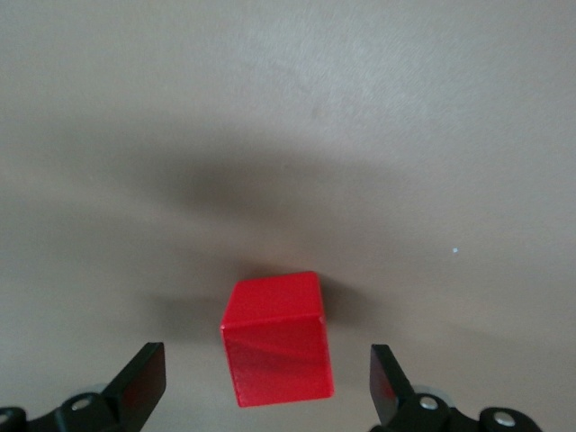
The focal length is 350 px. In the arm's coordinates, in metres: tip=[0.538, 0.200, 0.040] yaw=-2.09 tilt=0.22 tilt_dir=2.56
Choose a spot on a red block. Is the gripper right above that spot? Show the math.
Red block: pixel (273, 328)
Spot straight below the gripper: (268, 351)
Error right in the picture ≈ 0.002 m
Error up in the picture ≈ 0.015 m
Picture right, in the arm's axes = (cos(yaw), sin(yaw)) = (cos(-2.09), sin(-2.09)) = (-0.496, -0.868)
Picture up, in the arm's axes = (-sin(yaw), cos(yaw)) = (0.868, -0.496)
Move = error right * picture right + error up * picture up = 0.002 * (-0.496, -0.868) + 0.015 * (0.868, -0.496) = (0.012, -0.009) m
Target = tip + move = (0.538, 0.200) + (0.012, -0.009) = (0.550, 0.191) m
Length of the move = sqrt(0.012^2 + (-0.009)^2) = 0.015 m
Lined up (within 0.02 m)? 0.015 < 0.02, so yes
